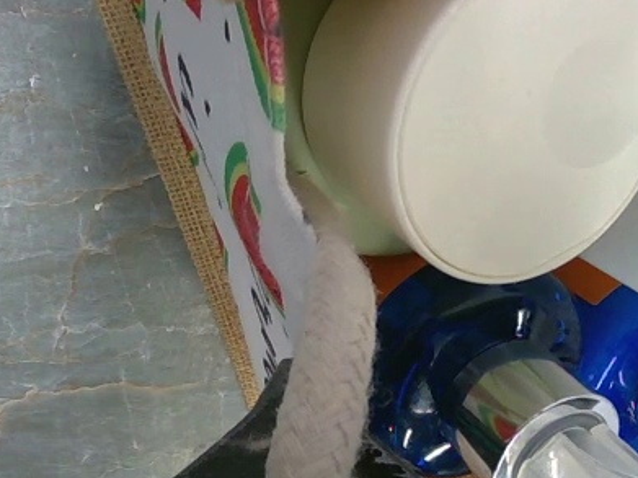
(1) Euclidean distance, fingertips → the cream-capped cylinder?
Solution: Distance is 0.087 metres.
